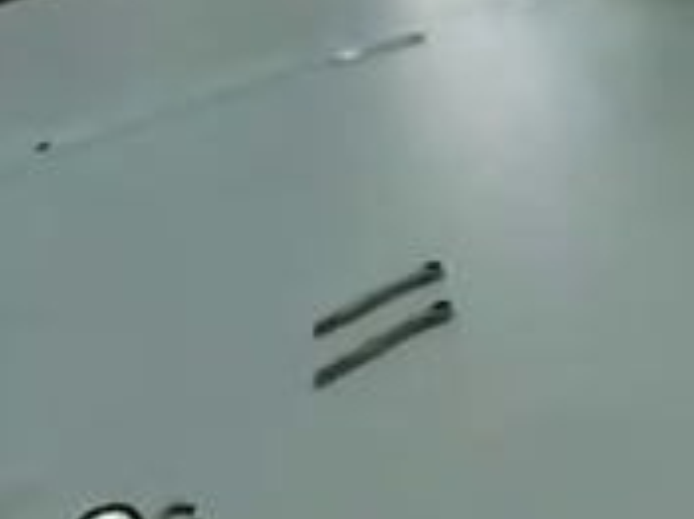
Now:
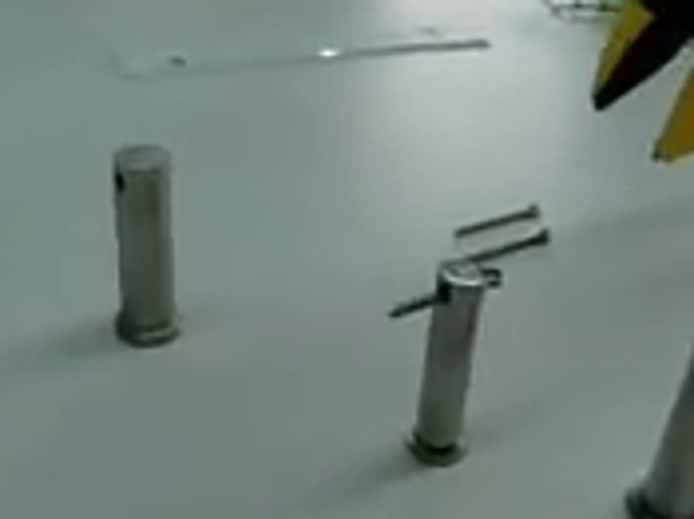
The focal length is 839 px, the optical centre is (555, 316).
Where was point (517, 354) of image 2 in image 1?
out of view
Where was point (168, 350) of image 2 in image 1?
out of view
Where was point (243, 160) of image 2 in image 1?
[75, 266]
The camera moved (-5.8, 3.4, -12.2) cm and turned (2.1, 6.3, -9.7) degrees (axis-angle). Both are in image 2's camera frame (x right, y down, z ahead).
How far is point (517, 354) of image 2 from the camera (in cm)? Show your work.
Match in image 1: out of view, so can't triangulate
Depth ≈ 30.6 cm
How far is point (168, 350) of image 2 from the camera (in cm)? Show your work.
Match in image 1: out of view, so can't triangulate
Depth ≈ 26.2 cm
